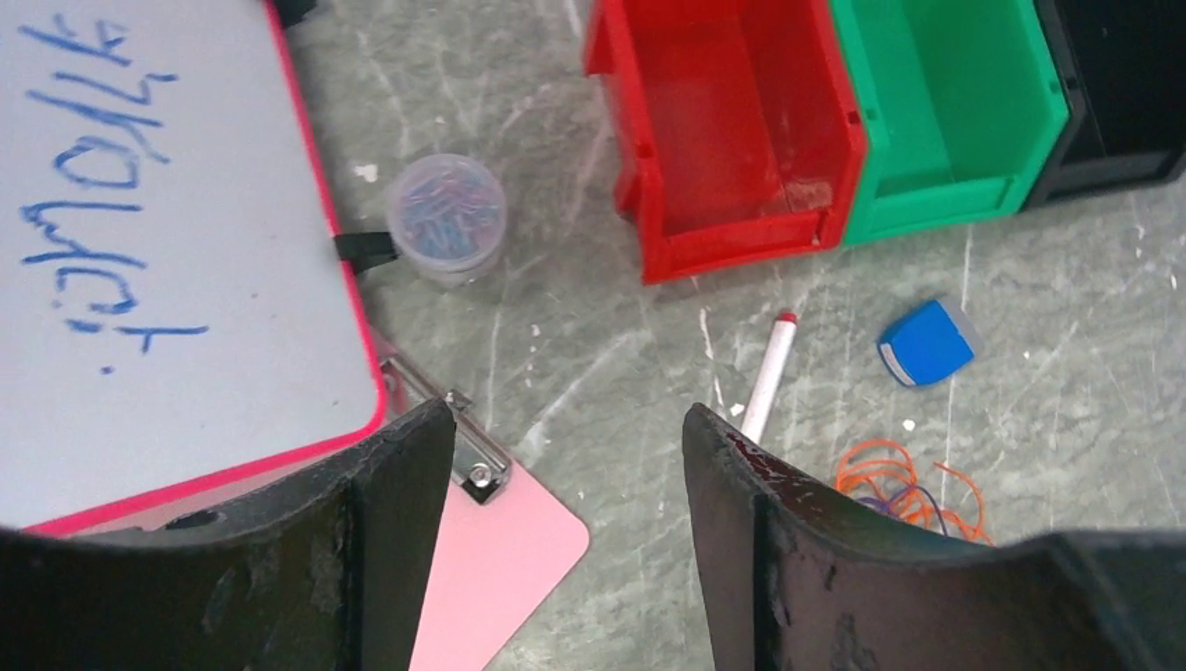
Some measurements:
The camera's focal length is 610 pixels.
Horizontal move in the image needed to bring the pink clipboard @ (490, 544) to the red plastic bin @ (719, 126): right.
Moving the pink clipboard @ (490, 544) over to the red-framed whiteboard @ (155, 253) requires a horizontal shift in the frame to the left.
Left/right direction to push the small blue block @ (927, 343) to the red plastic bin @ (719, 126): left.
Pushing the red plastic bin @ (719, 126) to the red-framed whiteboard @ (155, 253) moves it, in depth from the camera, closer
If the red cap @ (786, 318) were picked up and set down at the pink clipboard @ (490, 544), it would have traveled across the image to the left.
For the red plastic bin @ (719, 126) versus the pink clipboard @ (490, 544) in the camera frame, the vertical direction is up.
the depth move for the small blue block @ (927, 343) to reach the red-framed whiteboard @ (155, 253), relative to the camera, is closer
